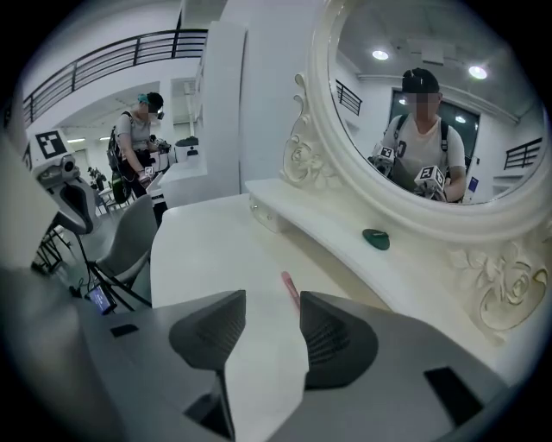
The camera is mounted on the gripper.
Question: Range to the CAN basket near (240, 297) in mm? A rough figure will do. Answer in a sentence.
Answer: I'd need a view that shows the CAN basket, and this one doesn't.

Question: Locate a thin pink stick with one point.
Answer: (291, 289)

